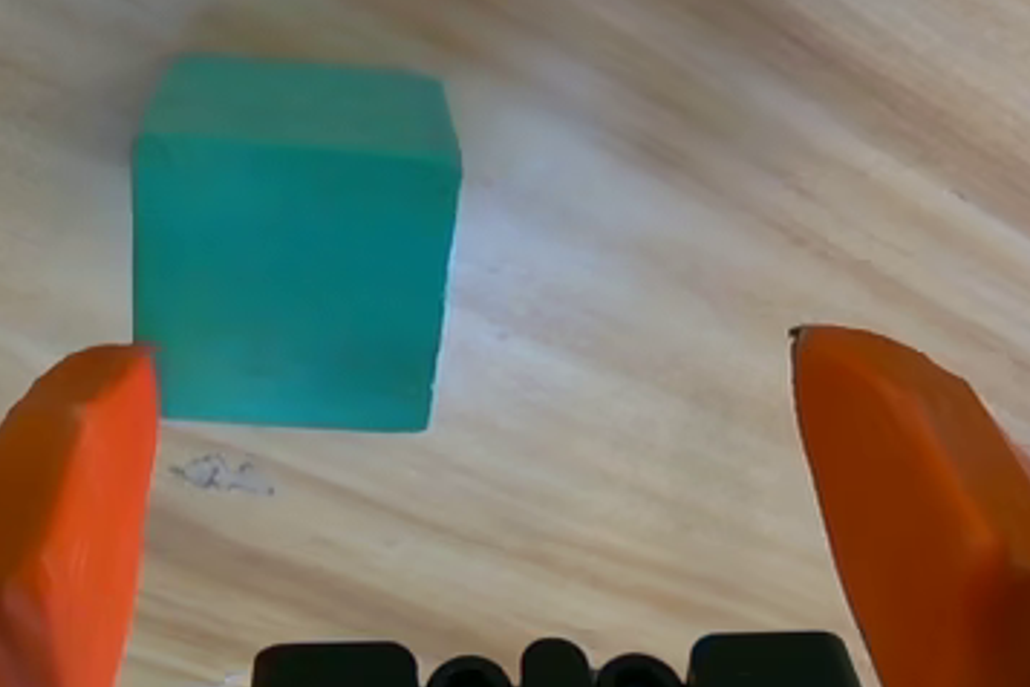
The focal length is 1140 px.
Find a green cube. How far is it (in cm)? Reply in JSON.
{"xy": [292, 241], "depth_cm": 14.6}
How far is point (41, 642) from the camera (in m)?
0.100
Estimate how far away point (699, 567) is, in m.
0.223
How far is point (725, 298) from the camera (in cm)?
19.5
